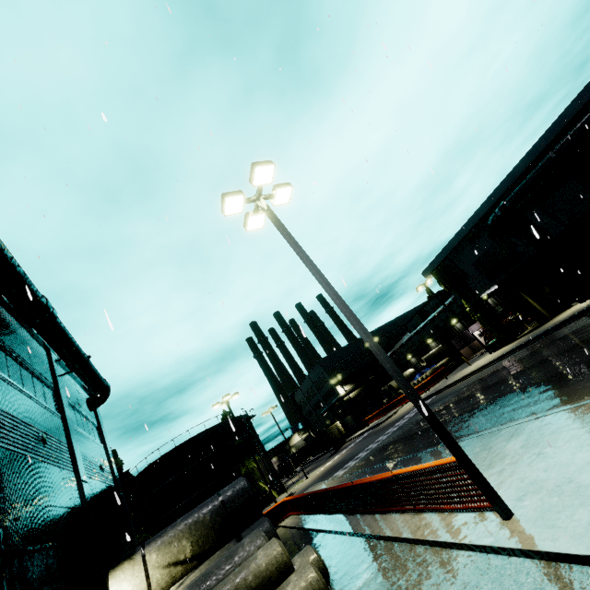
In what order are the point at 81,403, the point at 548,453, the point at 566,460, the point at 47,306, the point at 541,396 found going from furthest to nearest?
the point at 81,403 → the point at 47,306 → the point at 541,396 → the point at 548,453 → the point at 566,460

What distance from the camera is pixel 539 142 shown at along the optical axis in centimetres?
2133

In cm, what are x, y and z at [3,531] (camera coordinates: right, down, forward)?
(-722, 586, 730)

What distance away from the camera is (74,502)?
1265 centimetres

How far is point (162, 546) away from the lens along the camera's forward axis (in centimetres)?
1120

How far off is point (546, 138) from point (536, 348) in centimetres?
1481

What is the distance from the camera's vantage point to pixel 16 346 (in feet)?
42.6

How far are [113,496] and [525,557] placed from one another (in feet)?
74.6

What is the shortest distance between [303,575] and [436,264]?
1176 inches

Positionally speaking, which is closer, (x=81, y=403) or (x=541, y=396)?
(x=541, y=396)

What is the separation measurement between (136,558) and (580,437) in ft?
47.6

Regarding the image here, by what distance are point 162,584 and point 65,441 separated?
821 centimetres

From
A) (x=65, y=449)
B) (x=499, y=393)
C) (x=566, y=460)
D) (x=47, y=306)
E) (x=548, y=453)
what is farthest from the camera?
(x=499, y=393)

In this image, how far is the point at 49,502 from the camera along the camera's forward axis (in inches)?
416

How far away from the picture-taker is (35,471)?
1046 centimetres

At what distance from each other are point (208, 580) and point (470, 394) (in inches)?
732

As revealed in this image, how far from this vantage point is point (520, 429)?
29.0 feet

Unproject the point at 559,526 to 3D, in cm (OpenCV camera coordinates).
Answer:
(410, 360, 458)

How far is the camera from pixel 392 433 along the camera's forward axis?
2703cm

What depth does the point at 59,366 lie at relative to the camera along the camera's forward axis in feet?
59.8

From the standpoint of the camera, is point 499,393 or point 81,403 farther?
point 81,403

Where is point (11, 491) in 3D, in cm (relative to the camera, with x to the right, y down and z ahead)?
(-832, 578, 866)

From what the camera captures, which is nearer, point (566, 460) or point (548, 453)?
point (566, 460)
